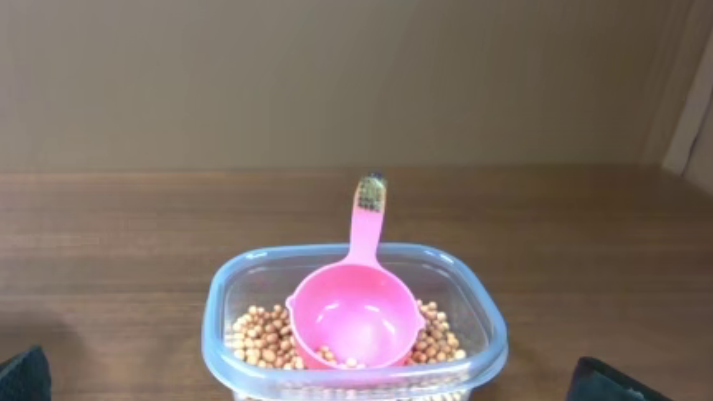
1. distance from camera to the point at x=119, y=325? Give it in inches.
14.6 in.
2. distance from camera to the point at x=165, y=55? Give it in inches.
21.7 in.
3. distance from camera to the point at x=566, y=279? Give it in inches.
18.5 in.
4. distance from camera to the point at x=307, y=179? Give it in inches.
24.1 in.
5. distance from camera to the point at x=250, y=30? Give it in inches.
21.9 in.
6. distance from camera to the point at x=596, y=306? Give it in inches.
17.3 in.
